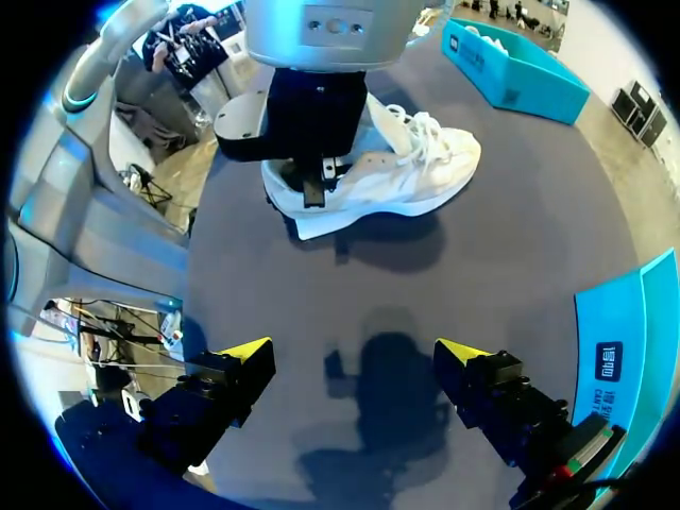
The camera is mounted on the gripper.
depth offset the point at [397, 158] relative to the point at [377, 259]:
-7 centimeters
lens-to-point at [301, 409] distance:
24 centimeters
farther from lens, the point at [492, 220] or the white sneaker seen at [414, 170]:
The point at [492, 220]
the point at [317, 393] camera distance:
24 centimeters
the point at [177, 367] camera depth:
81 centimeters
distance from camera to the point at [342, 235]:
29 centimeters
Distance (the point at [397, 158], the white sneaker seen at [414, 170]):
3 centimeters
